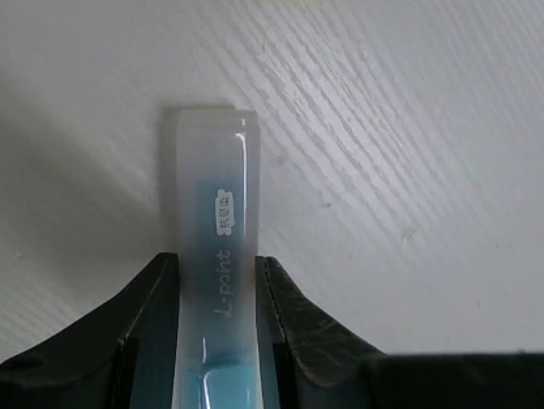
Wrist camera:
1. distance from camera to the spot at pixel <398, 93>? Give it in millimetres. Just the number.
163
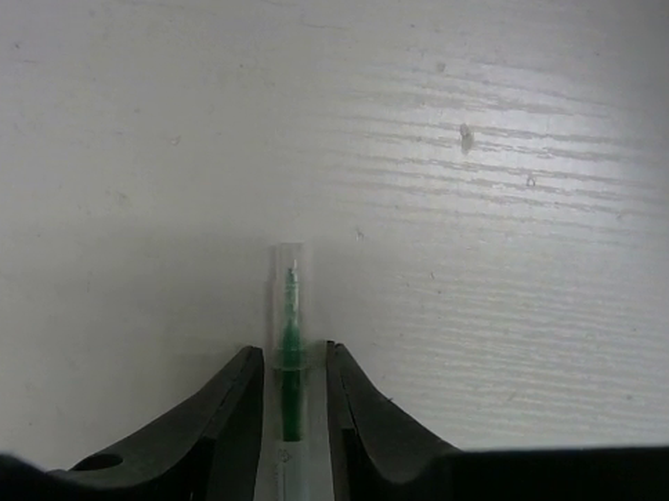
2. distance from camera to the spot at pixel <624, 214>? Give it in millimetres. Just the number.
149
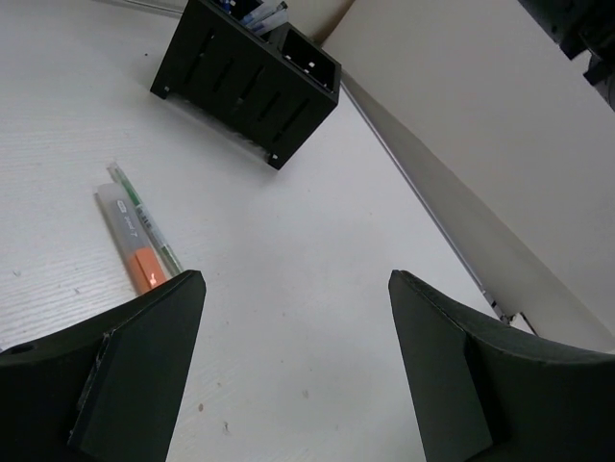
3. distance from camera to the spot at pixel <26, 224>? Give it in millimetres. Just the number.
295
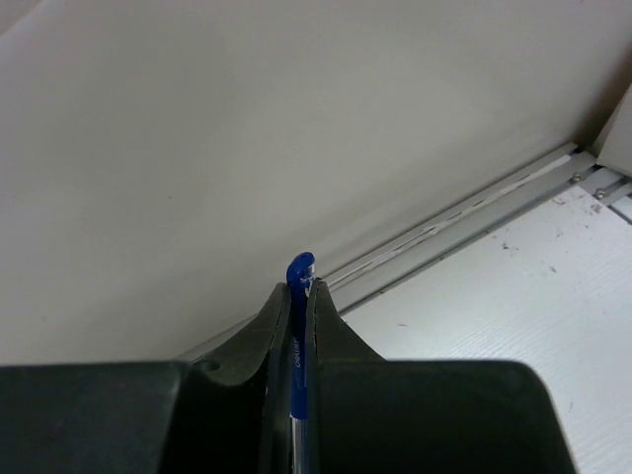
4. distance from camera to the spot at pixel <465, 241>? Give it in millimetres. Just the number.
398
